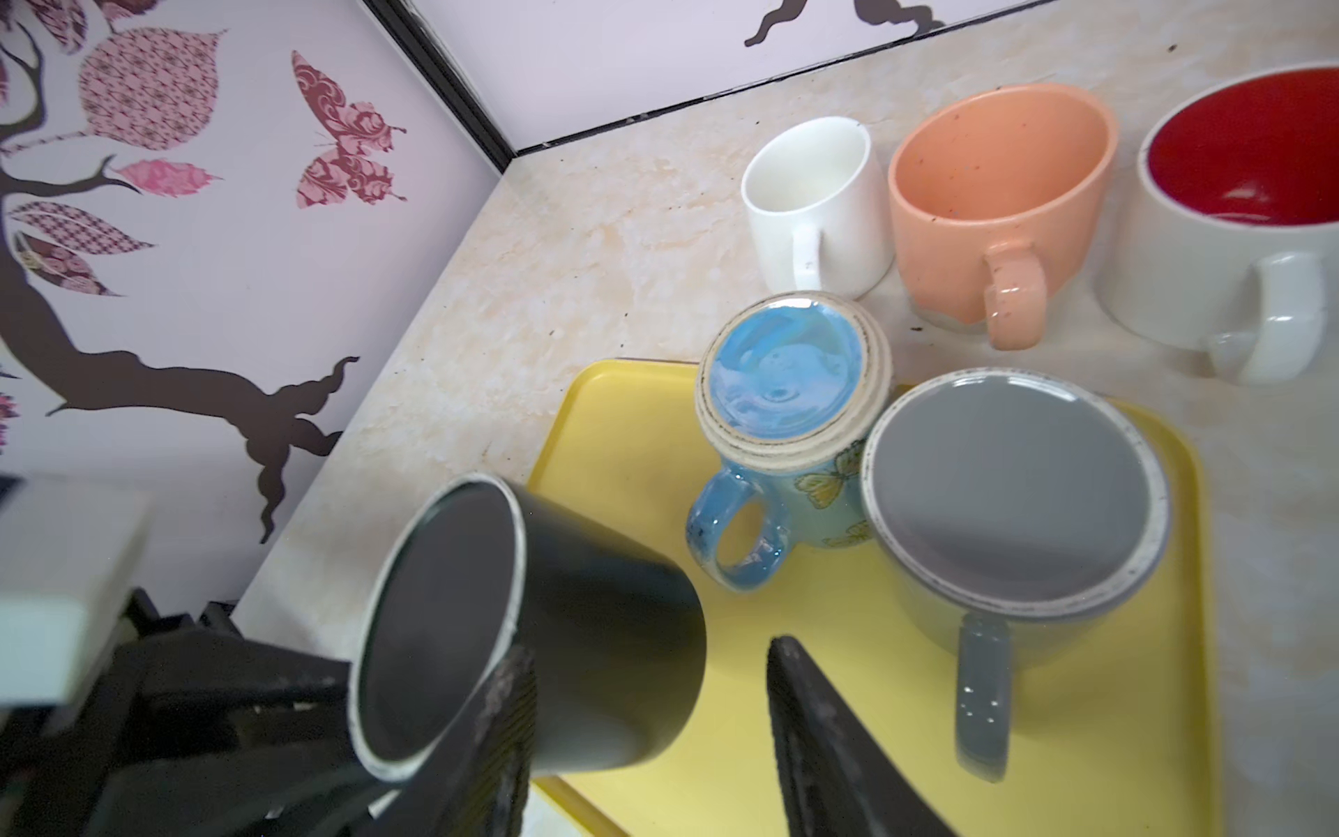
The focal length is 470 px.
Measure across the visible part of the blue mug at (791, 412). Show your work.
Physical size ≈ 13.3 cm
Opposite edges: (781, 563), (800, 292)
Size in pixels = √((800 - 781)² + (563 - 292)²) = 272 px
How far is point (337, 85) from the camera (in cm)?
63.3
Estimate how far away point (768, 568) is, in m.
0.242
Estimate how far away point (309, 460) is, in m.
0.648
